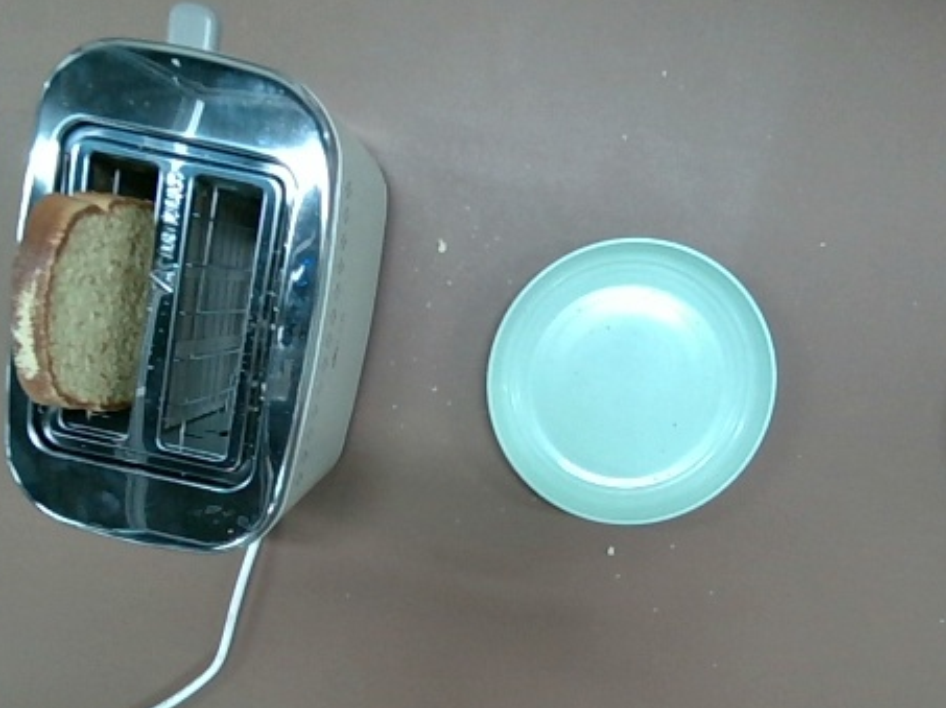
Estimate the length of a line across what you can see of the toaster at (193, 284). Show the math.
Actual size ~ 24.2 cm
Opposite edges: (161, 545), (222, 58)
Size in pixels = sqrt((222 - 161)**2 + (545 - 58)**2) = 491 px
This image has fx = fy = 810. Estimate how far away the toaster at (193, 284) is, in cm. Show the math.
Distance = focal length * actual size / size in pixels = 810 * 24.2 / 491 = 39.9 cm
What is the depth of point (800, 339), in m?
0.57
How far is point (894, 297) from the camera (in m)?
0.56
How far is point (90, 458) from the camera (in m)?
0.42
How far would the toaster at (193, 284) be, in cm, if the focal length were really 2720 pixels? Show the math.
Distance = focal length * actual size / size in pixels = 2720 * 24.2 / 491 = 134.1 cm
